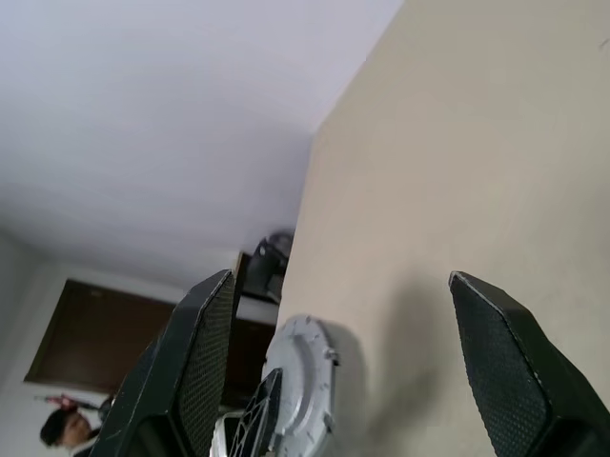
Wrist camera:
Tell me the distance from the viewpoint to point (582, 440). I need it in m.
0.061 m
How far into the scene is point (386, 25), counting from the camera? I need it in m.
0.555 m
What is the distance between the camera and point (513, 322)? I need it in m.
0.076 m
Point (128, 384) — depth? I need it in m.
0.067 m
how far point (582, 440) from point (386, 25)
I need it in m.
0.604 m
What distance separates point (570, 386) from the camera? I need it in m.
0.064 m
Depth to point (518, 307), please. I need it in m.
0.079 m
